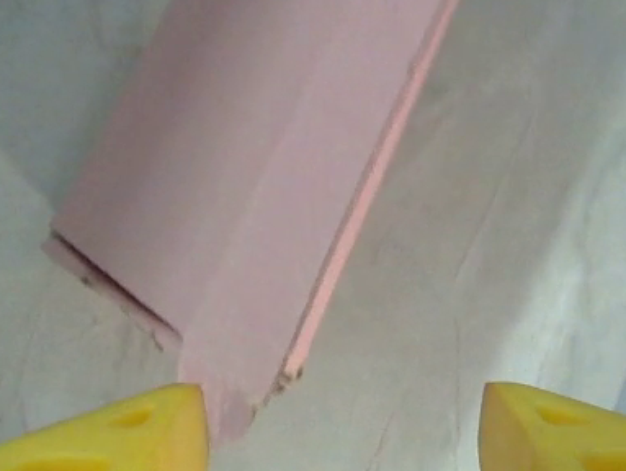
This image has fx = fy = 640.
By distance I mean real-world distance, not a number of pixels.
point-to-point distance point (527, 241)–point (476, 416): 0.087 meters
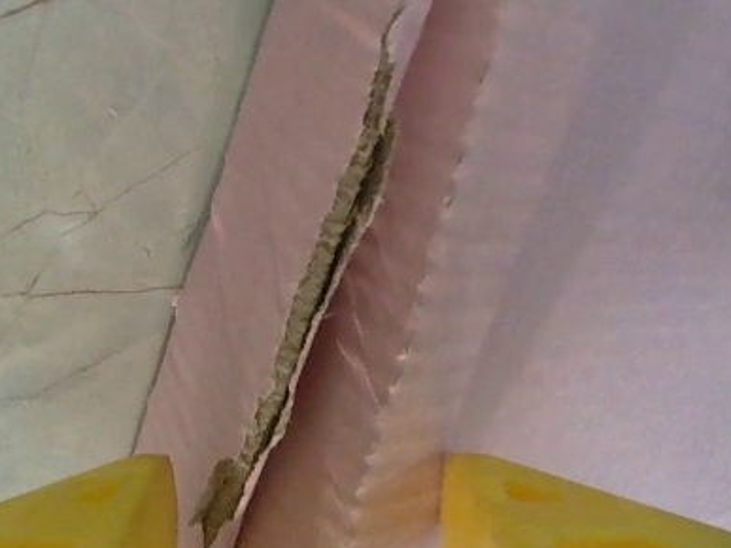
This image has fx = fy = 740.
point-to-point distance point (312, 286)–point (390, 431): 0.019 meters
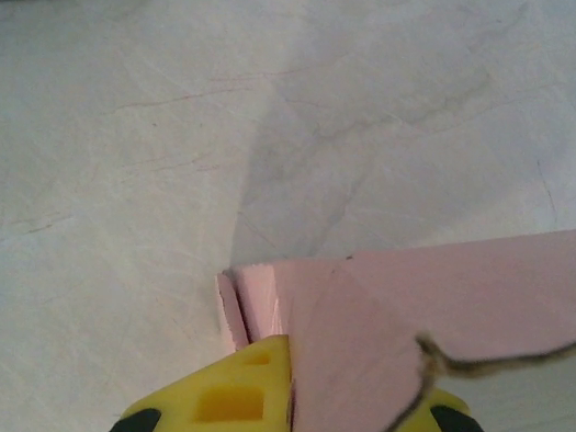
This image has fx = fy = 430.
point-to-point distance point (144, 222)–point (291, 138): 0.084 meters
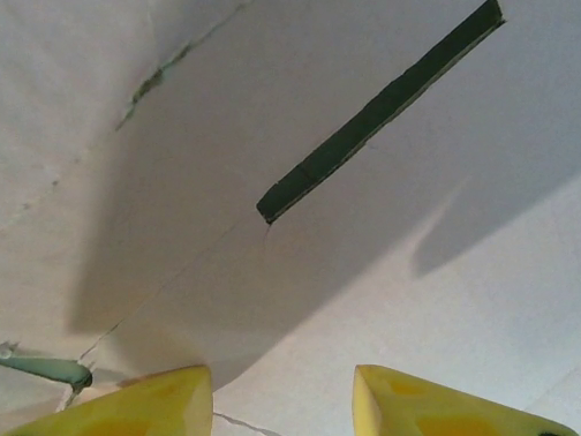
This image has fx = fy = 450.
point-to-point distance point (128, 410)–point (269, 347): 0.039 meters
